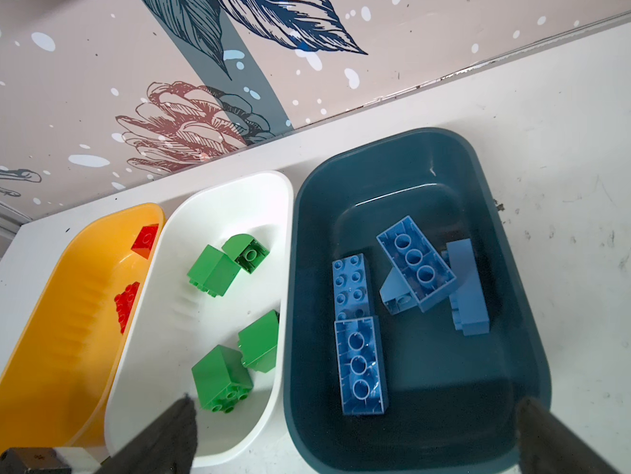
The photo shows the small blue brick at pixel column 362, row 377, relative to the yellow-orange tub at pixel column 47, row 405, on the right.
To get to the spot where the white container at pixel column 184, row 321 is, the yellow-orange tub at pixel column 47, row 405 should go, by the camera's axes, 0.15 m to the right, 0.09 m up and 0.01 m back.
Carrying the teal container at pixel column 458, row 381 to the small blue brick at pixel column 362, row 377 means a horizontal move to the left in the frame.
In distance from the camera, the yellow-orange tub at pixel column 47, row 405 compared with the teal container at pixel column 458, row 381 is farther.
